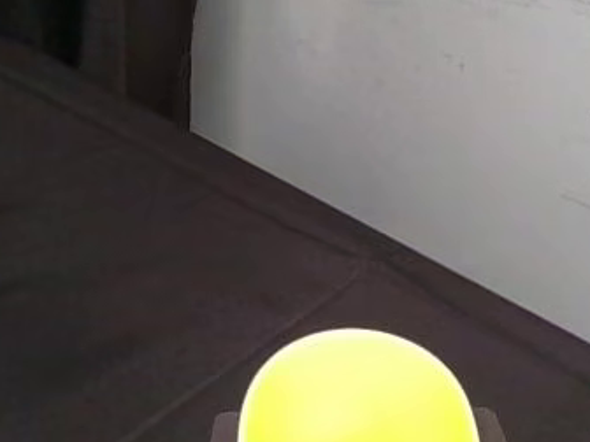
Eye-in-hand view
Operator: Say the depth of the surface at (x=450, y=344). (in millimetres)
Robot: Estimated at 429 mm.
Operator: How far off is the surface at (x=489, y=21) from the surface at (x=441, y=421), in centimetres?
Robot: Just about 59.0 cm.
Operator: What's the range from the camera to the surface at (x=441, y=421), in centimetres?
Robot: Depth: 16.7 cm.
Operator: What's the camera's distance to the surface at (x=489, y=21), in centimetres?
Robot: Close to 68.0 cm.
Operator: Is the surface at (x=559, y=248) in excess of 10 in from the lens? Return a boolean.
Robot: true
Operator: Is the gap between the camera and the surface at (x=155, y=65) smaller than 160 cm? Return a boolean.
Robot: true
